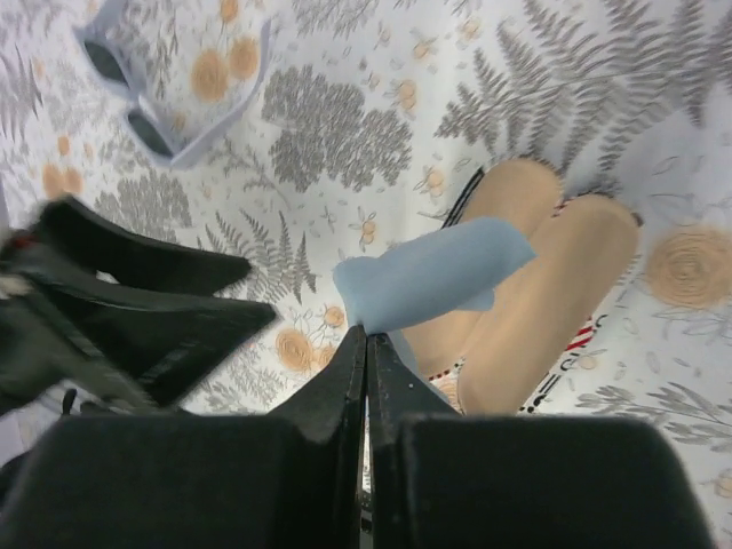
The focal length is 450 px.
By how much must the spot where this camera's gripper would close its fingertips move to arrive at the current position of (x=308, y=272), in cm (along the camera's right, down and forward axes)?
(-4.9, -2.5, 21.3)

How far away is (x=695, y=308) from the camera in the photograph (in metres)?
0.241

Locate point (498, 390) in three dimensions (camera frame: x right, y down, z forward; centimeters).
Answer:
(8.1, 7.1, 28.5)

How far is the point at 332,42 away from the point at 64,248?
0.213 metres

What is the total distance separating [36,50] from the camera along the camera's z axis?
46.6 centimetres

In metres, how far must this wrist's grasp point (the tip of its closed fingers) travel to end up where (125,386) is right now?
0.135

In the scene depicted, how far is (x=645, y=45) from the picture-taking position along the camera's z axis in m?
0.225

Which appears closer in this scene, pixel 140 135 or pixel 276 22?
pixel 276 22

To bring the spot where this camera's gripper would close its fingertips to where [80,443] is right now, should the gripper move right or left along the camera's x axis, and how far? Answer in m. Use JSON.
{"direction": "left", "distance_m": 0.019}

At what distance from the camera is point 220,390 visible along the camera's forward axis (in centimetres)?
45.2

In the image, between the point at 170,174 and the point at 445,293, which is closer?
the point at 445,293

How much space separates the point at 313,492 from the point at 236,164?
1.189ft

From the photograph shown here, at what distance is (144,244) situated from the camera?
0.278 m

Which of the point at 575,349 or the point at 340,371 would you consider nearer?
the point at 340,371

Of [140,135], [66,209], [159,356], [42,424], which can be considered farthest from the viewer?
[42,424]

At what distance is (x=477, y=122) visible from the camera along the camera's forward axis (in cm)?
27.3

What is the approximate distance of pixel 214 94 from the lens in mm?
365

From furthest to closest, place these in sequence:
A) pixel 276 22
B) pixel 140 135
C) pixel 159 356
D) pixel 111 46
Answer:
pixel 111 46 > pixel 140 135 > pixel 276 22 > pixel 159 356

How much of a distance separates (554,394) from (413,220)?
0.483ft

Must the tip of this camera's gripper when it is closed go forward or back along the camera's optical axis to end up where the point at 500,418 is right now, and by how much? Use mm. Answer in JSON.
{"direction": "back", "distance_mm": 116}

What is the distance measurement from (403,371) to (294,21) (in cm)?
30.2

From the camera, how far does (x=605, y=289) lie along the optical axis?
9.20 inches

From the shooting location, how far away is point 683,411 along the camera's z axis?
256mm

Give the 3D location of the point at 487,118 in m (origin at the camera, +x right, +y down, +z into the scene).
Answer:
(0.071, -0.097, 0.270)

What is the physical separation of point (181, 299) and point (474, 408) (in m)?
0.199

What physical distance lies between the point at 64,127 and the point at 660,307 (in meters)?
0.569

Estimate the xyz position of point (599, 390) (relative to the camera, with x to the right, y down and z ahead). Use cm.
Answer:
(14.2, 6.9, 27.6)
